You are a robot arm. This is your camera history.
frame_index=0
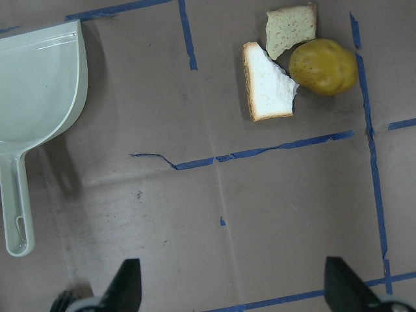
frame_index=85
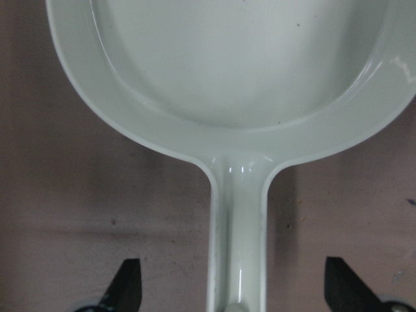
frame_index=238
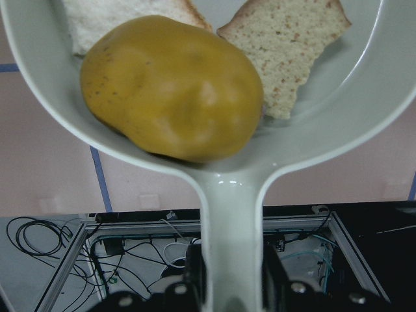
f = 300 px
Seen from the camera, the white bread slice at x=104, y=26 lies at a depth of 7.6 inches.
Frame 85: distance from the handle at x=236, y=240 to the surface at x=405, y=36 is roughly 6.4 inches
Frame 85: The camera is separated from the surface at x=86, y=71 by 6.9 inches.
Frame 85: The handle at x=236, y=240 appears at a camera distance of 6.4 inches.
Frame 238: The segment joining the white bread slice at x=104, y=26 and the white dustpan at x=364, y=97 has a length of 6.6 inches.
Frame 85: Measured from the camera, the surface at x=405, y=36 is 7.4 inches away.
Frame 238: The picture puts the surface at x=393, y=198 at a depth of 18.7 inches.
